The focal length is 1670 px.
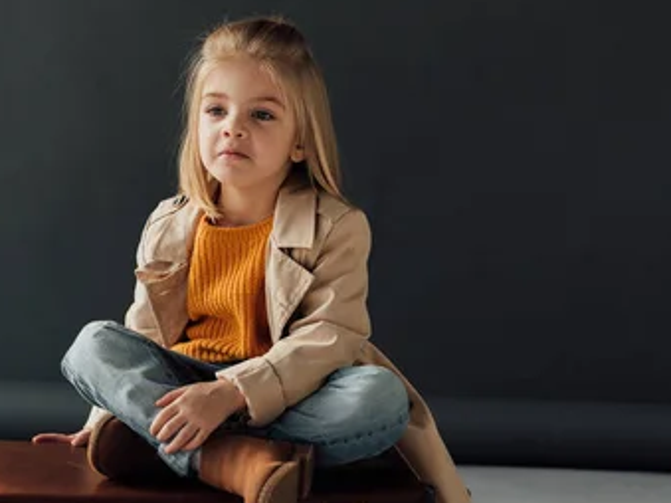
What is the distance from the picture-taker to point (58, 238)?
393 centimetres

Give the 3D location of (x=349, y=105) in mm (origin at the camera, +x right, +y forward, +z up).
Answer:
(32, 3877, 337)

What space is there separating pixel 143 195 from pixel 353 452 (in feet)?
4.92

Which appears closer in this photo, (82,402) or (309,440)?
(309,440)

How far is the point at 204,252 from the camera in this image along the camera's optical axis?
109 inches

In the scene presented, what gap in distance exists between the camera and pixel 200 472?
98.3 inches

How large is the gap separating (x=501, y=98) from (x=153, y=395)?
62.6 inches

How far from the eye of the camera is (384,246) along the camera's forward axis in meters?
3.91

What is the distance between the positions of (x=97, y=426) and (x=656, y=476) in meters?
1.67

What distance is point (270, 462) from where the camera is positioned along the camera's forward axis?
7.76 ft

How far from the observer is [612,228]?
3886 millimetres

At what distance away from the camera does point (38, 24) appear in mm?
3882

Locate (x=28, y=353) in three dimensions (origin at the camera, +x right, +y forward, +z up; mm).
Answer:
(-728, 3954, -242)

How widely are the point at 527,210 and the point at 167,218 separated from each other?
1.28m

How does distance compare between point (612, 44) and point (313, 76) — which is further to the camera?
point (612, 44)

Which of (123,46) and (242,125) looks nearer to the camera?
(242,125)

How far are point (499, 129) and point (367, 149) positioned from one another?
0.31m

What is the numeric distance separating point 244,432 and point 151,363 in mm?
182

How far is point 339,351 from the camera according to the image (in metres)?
2.62

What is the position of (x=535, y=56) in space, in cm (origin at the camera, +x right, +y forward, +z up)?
(46, 386, 45)

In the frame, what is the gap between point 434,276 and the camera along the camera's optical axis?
392cm
